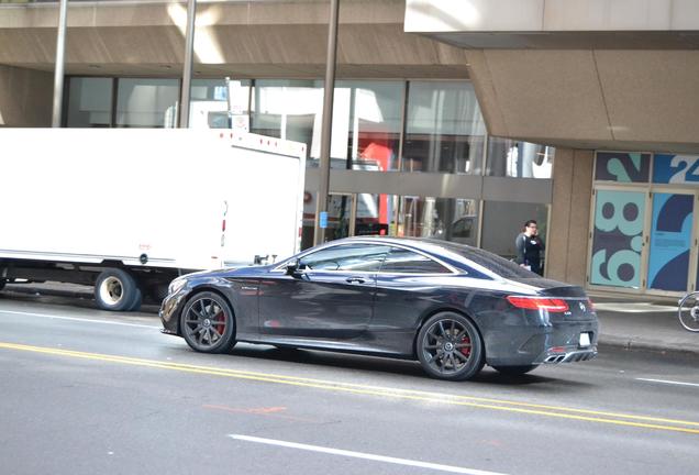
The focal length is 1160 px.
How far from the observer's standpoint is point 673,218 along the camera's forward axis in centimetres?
2684

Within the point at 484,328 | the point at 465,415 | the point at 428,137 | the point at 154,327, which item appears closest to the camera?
the point at 465,415

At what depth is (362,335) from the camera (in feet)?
39.5

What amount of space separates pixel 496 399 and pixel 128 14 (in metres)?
21.5

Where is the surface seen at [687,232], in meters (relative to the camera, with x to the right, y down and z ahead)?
(7.79, -0.11, 26.73)

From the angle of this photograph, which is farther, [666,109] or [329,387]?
[666,109]

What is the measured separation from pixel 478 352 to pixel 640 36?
11057 millimetres

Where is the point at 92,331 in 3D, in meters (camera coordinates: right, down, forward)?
(-3.34, 1.22, 15.10)

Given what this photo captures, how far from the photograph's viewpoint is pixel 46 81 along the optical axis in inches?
1372

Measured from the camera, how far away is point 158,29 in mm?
29391

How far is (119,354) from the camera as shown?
1262 cm

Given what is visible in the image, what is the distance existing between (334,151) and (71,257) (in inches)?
492

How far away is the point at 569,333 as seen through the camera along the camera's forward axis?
11492mm

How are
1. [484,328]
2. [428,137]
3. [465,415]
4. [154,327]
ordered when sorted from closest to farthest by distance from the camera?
[465,415], [484,328], [154,327], [428,137]

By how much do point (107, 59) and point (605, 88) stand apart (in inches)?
574

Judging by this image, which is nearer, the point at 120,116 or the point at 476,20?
the point at 476,20

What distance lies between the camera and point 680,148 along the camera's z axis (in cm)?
2517

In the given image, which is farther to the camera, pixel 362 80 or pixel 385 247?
pixel 362 80

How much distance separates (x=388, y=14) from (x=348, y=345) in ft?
51.7

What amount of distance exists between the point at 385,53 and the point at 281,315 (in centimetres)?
1592

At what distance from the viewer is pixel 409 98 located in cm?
3002

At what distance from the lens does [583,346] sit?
1167 centimetres

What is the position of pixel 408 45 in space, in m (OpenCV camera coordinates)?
(1.37, -4.47, 27.05)
